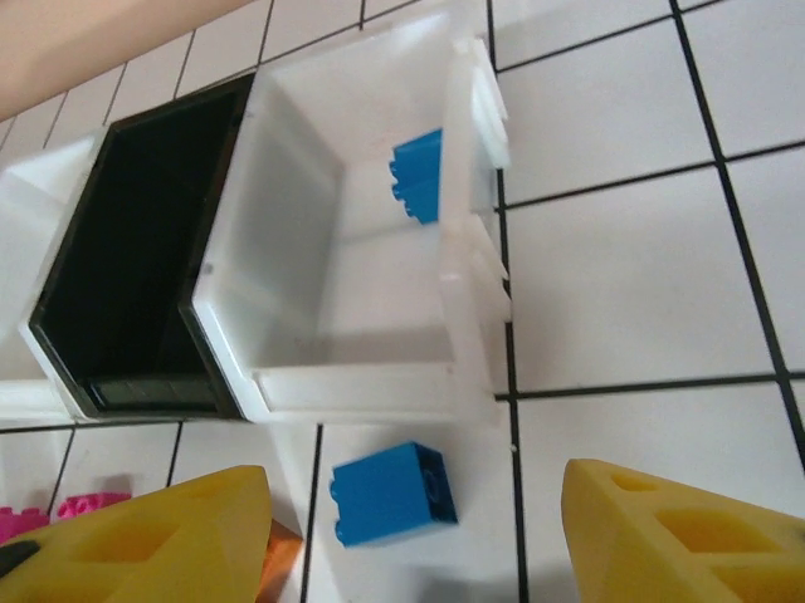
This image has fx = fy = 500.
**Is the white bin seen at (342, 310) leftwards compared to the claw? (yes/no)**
Yes

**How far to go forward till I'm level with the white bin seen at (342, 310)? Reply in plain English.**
About 178 millimeters along the axis.

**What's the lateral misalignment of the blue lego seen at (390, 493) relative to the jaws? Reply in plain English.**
Maybe 7 millimeters to the left.

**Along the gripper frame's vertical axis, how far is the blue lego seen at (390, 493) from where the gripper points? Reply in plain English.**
That's 78 millimeters down, gripper frame.

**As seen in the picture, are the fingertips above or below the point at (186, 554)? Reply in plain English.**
In the picture, the fingertips are above the point at (186, 554).

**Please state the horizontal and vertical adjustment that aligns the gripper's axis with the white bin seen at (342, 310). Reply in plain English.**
Move the gripper 36 millimeters to the left and 53 millimeters down.

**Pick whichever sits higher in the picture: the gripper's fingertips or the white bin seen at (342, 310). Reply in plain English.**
In the picture, the white bin seen at (342, 310) appears higher than the gripper's fingertips.

